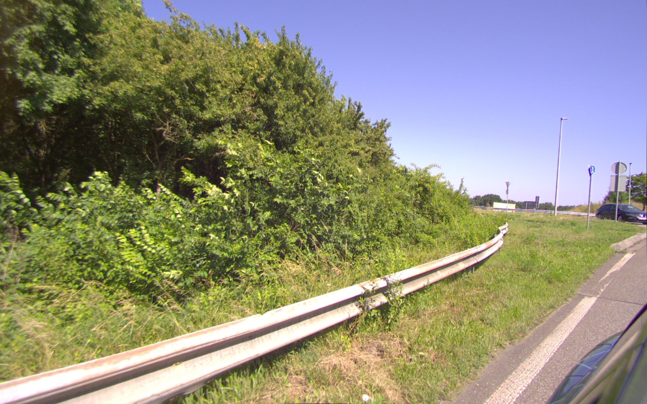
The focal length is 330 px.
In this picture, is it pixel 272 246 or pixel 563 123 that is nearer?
pixel 272 246

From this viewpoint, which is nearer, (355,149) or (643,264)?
(643,264)

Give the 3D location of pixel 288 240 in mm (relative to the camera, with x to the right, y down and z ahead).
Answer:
(-613, 838, 6824)

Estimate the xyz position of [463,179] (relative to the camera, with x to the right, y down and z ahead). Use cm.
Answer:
(975, -118, 2264)

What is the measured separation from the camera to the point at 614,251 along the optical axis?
9324 millimetres

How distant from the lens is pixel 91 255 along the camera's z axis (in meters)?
4.53

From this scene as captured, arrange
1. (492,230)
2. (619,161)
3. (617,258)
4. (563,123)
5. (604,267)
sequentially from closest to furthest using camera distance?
(604,267), (617,258), (492,230), (619,161), (563,123)

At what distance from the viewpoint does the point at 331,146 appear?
1089 cm

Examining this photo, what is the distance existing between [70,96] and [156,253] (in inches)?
150

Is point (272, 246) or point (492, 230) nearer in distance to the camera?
point (272, 246)

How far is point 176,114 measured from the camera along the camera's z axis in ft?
26.5

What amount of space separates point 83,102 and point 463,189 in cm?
2112

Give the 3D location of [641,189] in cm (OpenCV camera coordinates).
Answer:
(4845, -124, 5030)

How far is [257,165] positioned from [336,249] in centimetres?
261

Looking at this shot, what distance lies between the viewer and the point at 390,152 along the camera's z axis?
25.1 meters

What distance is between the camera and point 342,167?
10.9 m

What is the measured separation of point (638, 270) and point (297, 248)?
23.8 ft

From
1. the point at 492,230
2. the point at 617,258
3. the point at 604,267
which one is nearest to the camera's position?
the point at 604,267

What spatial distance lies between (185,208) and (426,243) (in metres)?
7.76

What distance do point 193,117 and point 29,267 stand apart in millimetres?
4270

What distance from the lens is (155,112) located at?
7392 mm

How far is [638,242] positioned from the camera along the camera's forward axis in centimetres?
1212

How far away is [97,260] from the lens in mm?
4897
